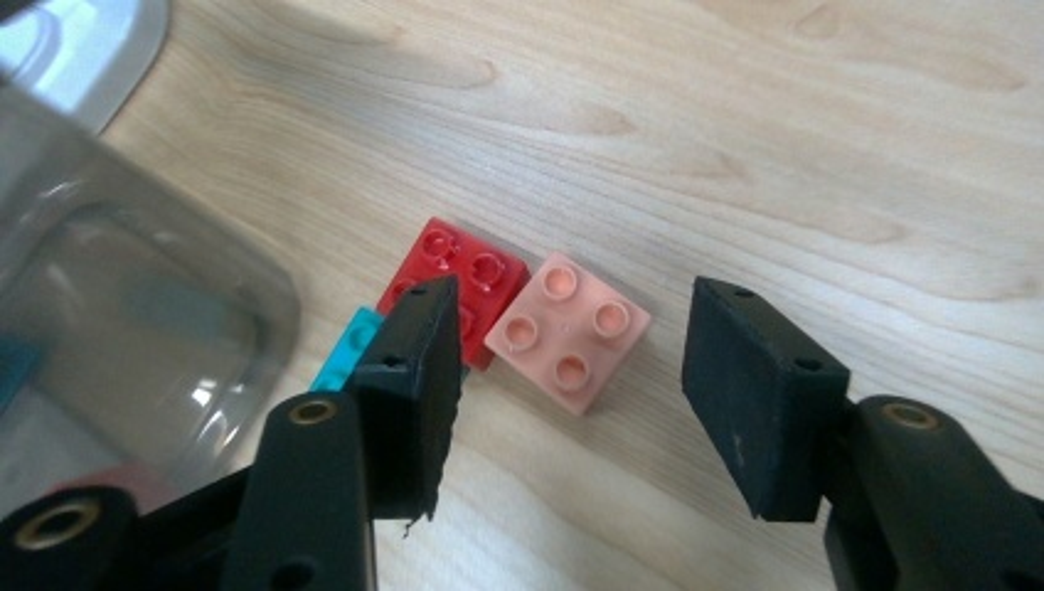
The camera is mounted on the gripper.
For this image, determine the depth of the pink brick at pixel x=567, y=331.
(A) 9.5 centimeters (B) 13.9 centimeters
B
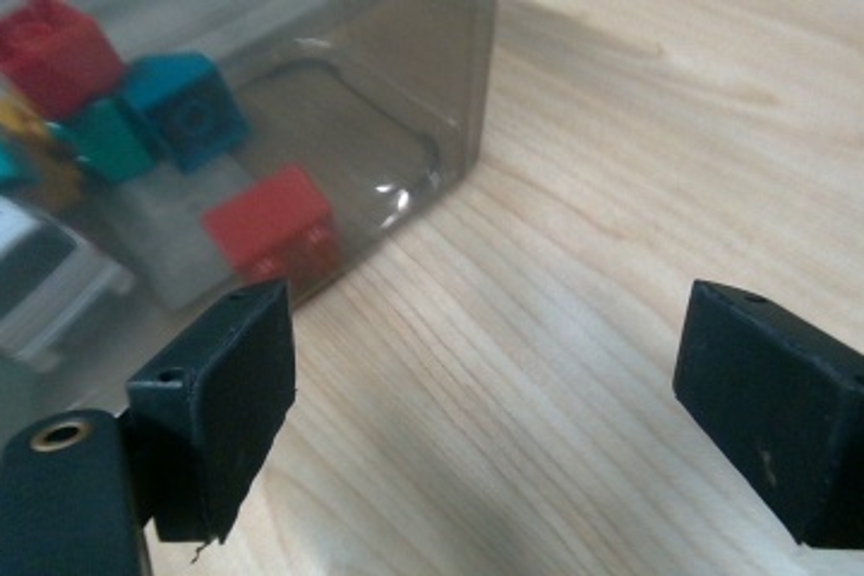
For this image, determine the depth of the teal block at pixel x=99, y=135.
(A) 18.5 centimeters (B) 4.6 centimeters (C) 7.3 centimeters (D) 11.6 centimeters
A
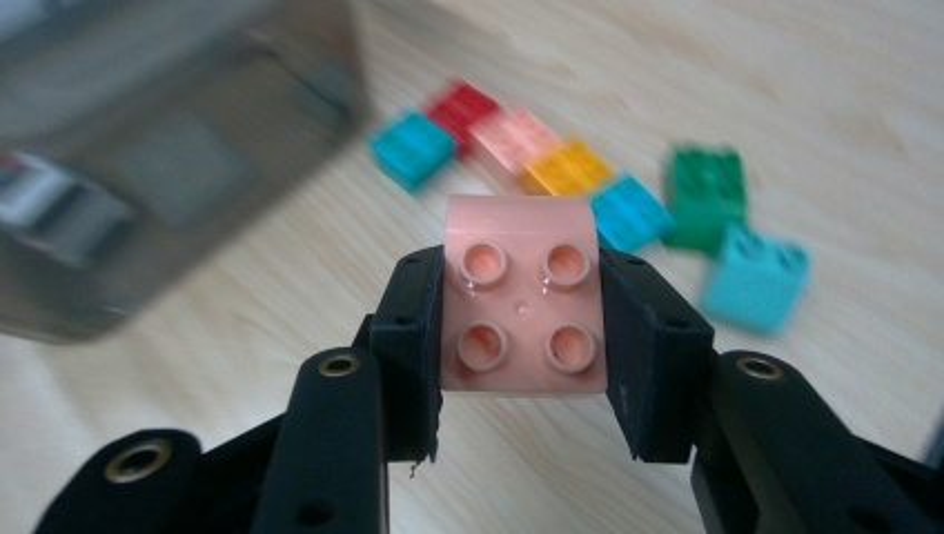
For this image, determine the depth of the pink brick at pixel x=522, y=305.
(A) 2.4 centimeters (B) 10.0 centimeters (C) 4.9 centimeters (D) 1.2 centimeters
B
